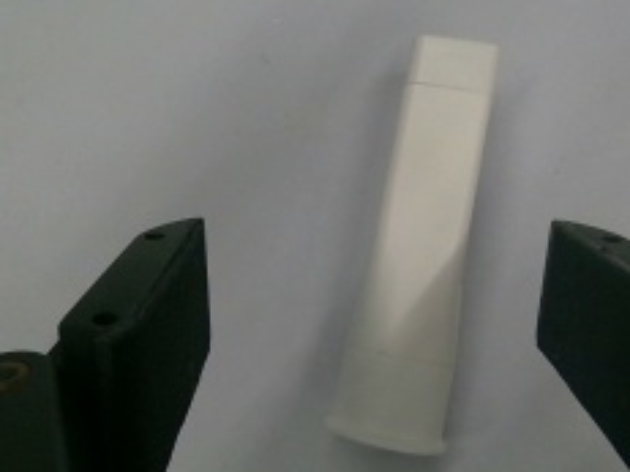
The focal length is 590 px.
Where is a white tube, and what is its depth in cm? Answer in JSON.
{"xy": [399, 358], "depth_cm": 12.1}
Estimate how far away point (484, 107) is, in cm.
12.9
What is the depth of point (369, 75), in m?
0.15
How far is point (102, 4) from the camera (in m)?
0.16
